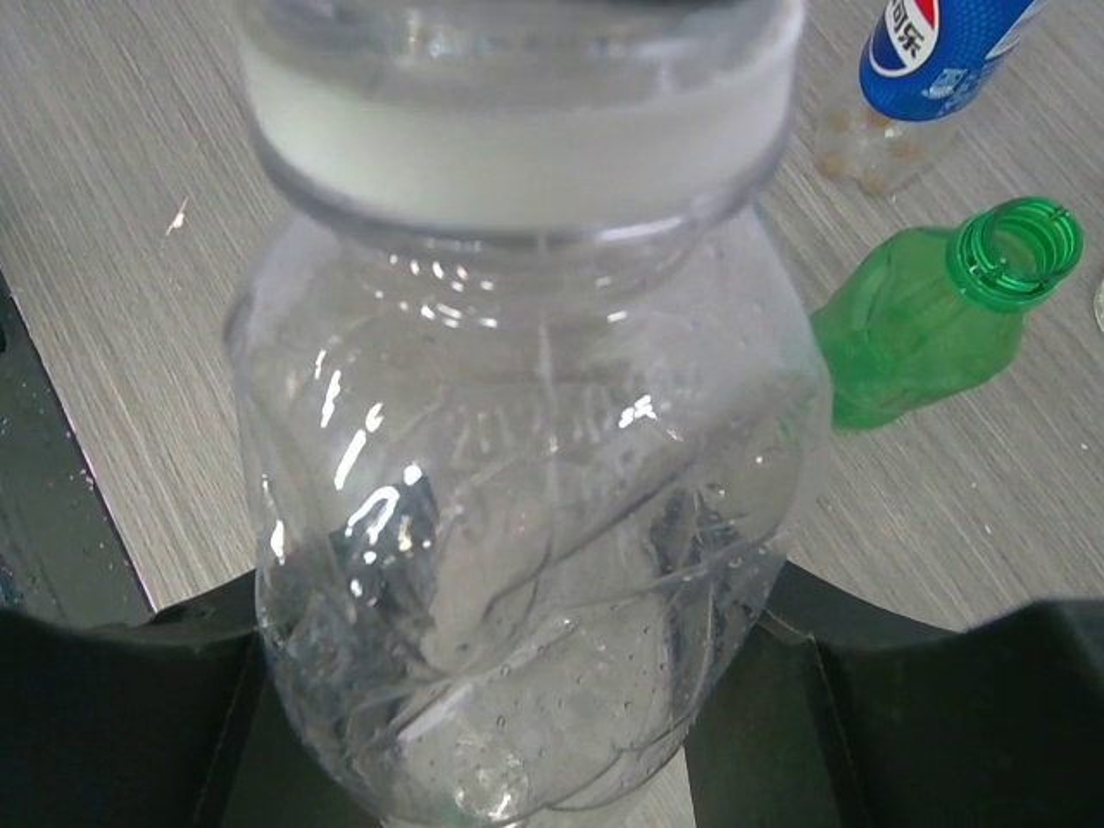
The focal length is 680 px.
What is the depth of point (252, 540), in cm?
33.8
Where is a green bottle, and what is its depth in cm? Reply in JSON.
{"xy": [925, 323], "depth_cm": 21.6}
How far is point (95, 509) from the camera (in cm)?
34.5
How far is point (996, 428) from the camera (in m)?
0.330
